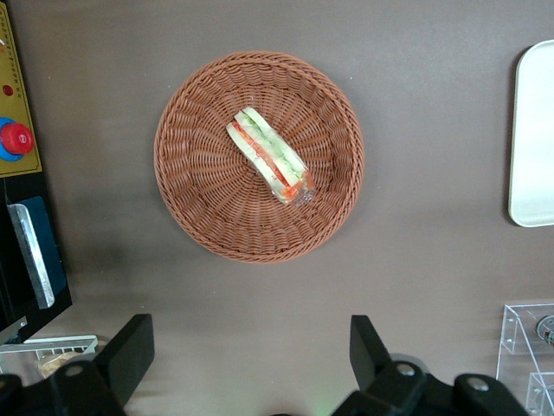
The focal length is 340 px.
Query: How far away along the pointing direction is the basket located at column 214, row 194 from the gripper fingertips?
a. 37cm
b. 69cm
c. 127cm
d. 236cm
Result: a
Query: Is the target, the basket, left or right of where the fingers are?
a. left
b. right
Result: a
